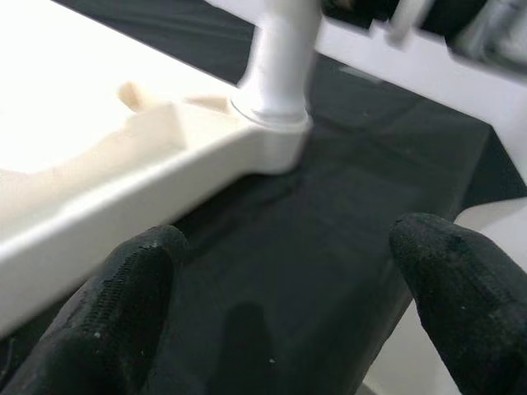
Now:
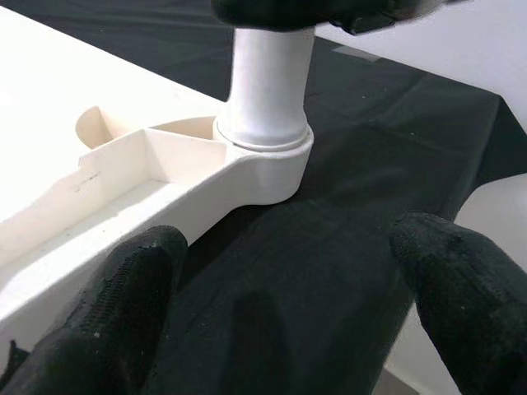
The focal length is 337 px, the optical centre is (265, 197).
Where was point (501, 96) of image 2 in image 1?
[491, 125]
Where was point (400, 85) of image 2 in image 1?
[399, 107]
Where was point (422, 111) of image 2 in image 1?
[417, 131]
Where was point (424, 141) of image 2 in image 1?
[415, 156]
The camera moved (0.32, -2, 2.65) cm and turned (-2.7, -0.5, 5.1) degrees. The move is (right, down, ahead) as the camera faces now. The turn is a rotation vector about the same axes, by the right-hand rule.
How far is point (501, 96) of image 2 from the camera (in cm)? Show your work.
Match in image 1: (491, 125)
Lens distortion: small
Corrected for the turn = (491, 125) rotated by (2.7, 0.5, -5.1) degrees = (490, 87)
Disparity in x = 490 − 501 = -11 px
Pixels from centre = 490 − 265 = 225 px
Depth = (focal length × move right − pixels from centre × move ahead) / disparity = (337 × 0.32 − 225 × 2.65) / (-11) = (107.84 − 596.25) / (-11) = -488.41 / (-11) = 44.4 cm
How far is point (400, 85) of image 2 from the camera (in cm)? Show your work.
Match in image 1: (399, 107)
Lens distortion: small
Corrected for the turn = (399, 107) rotated by (2.7, 0.5, -5.1) degrees = (395, 77)
Disparity in y = 77 − 85 = -8 px, too small to triangulate
Depth by eye ≈ 43.0 cm
